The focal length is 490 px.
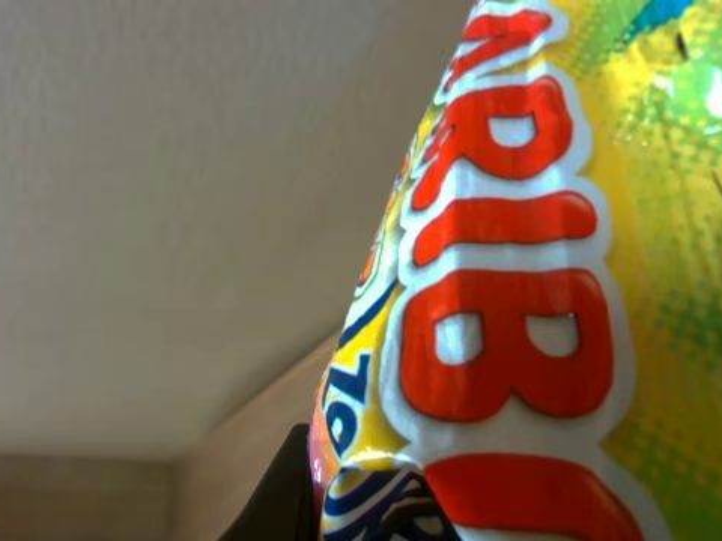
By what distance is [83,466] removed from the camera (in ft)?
2.45

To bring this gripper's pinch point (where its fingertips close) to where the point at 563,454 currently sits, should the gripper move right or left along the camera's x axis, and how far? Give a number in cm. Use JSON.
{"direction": "right", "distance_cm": 2.8}

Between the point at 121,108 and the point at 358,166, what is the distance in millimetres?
119

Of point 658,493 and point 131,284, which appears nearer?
point 658,493

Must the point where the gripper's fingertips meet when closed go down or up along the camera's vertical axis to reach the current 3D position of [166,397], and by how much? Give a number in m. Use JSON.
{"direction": "down", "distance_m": 0.112}

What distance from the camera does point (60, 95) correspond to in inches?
7.96

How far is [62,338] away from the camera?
1.302 feet

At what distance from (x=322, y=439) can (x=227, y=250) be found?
10.51 inches

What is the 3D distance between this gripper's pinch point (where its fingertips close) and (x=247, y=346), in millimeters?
370

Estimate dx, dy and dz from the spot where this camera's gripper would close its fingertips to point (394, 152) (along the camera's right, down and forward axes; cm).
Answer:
(2.2, -9.7, 16.3)

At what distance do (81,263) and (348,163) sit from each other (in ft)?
0.63

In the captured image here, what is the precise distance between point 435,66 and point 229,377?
1.312ft

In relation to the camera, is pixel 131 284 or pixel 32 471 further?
pixel 32 471

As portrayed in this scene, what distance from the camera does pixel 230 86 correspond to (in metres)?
0.21

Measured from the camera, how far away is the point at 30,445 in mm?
679

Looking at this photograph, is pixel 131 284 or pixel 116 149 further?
pixel 131 284

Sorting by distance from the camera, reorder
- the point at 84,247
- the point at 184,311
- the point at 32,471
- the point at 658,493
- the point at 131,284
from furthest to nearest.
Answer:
the point at 32,471 > the point at 184,311 > the point at 131,284 > the point at 84,247 > the point at 658,493

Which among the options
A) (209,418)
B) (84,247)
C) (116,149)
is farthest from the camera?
(209,418)

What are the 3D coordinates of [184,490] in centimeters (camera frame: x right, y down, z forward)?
(-26.1, 32.5, 70.6)

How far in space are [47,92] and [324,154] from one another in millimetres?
127

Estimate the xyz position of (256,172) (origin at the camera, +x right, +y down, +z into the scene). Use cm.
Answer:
(-5.6, -5.3, 25.9)

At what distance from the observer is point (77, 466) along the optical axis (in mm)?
744

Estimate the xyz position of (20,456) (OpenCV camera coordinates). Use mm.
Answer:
(-521, 284, 716)

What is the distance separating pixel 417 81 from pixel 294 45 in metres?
0.06

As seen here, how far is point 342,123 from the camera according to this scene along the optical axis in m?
0.24

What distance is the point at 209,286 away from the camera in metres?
0.35

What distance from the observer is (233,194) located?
0.27 m
